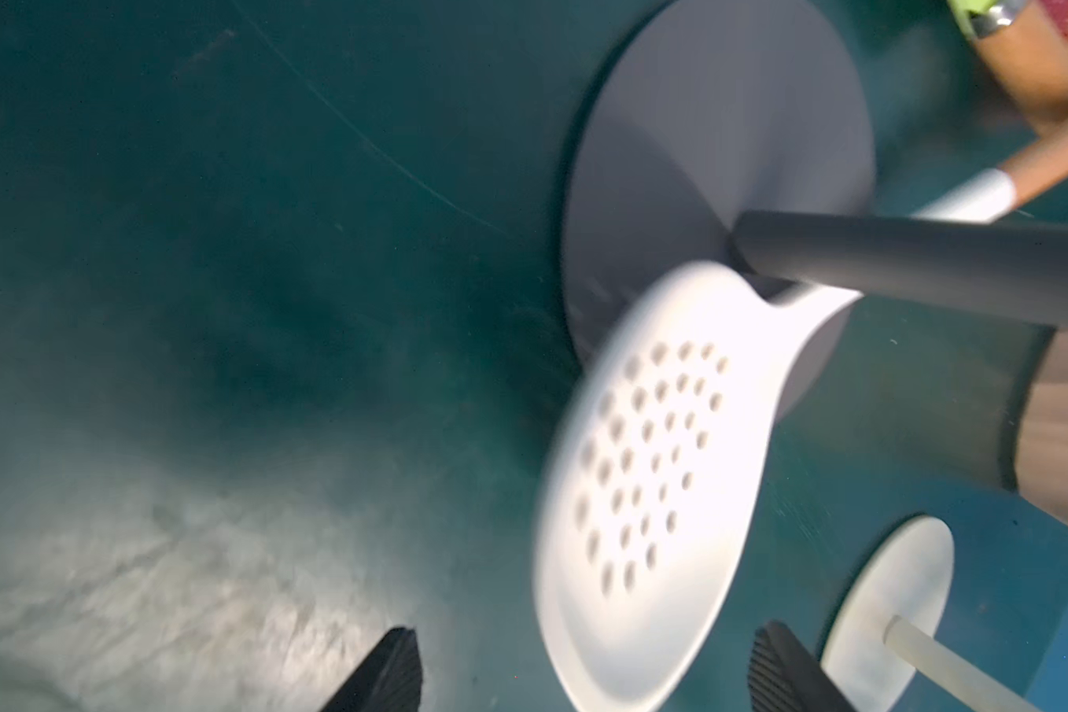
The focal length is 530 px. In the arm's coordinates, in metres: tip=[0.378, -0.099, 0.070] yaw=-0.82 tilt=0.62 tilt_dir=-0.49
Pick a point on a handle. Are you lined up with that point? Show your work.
Handle: at (1026, 51)
Spot straight below the gripper: (465, 485)
Error right in the image ≈ 0.215 m
Error up in the image ≈ 0.116 m
Image right, in the arm's axes = (cos(yaw), sin(yaw)) = (cos(-0.82), sin(-0.82)) = (0.682, -0.731)
Image up, in the arm's axes = (-sin(yaw), cos(yaw)) = (0.731, 0.682)
Move = error right × image right + error up × image up = 0.215 × (0.682, -0.731) + 0.116 × (0.731, 0.682) = (0.231, -0.078) m
Goal = tip + move = (0.378, -0.099) + (0.231, -0.078) = (0.609, -0.177) m
Length of the move = √(0.231² + (-0.078)²) = 0.244 m
Lined up (within 0.02 m)? 0.244 ≥ 0.02, so no
